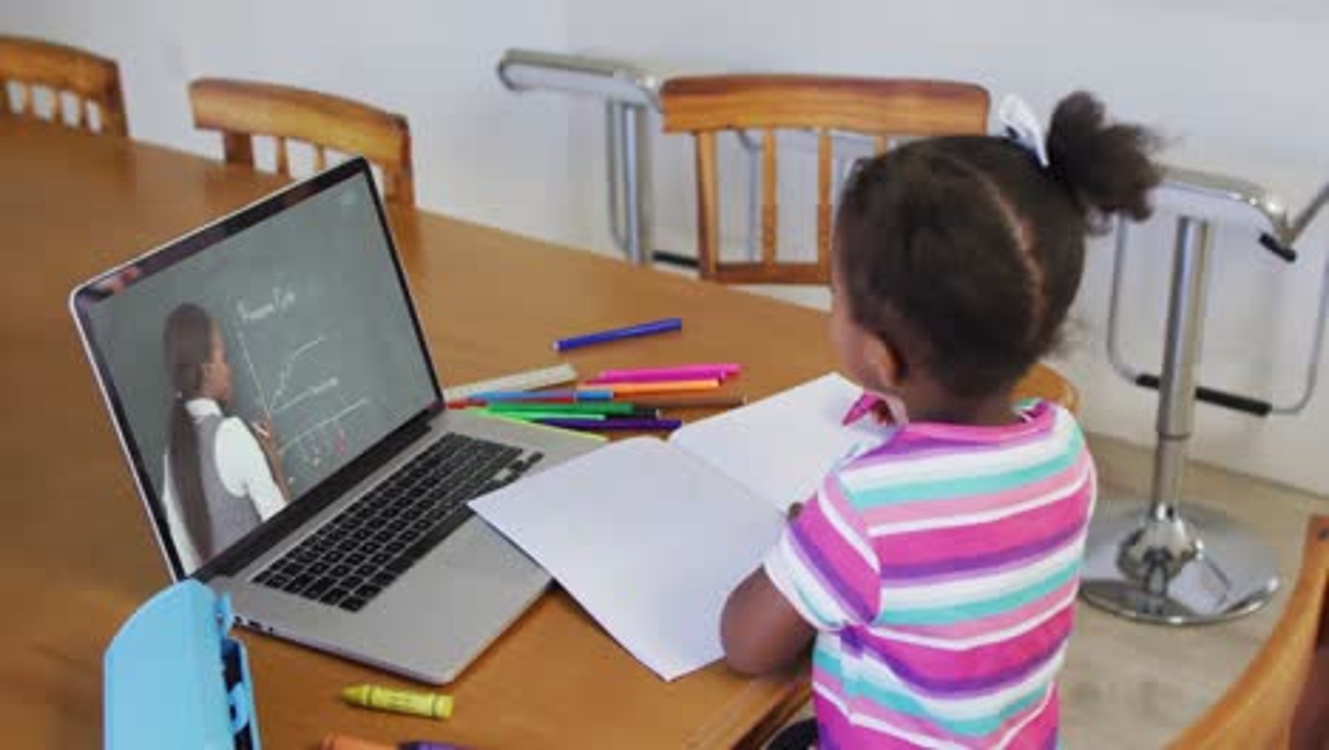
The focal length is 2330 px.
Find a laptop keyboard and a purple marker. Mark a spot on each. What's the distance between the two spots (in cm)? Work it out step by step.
Laptop keyboard: at (396, 524), depth ≈ 175.6 cm
Purple marker: at (611, 424), depth ≈ 191.2 cm
Gap in the image plane ≈ 17.5 cm
Depth gap = 191.2 − 175.6 = 15.6 cm
Total distance = √(gap in the image plane² + depth gap²) = √(17.5² + 15.6²) = 23.4 cm
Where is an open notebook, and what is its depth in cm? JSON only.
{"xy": [680, 515], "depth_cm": 175.8}
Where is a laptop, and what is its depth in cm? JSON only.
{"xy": [310, 433], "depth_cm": 176.0}
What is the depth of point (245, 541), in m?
1.699
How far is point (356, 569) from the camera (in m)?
1.703
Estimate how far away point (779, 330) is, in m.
2.093
